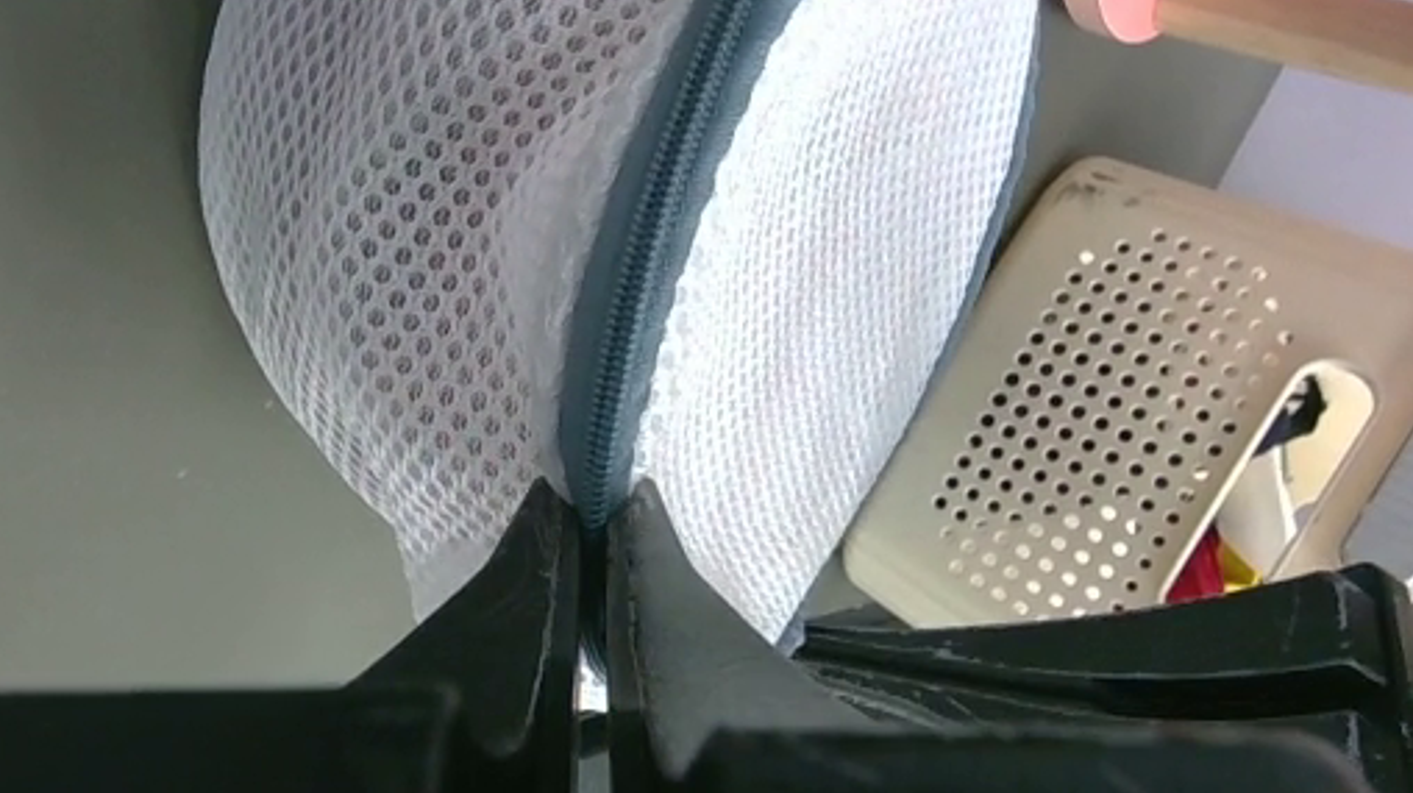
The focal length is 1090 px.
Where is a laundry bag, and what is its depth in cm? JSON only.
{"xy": [618, 82], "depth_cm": 13.6}
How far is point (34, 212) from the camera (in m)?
0.18
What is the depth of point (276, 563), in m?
0.26
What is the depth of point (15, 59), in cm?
16.9
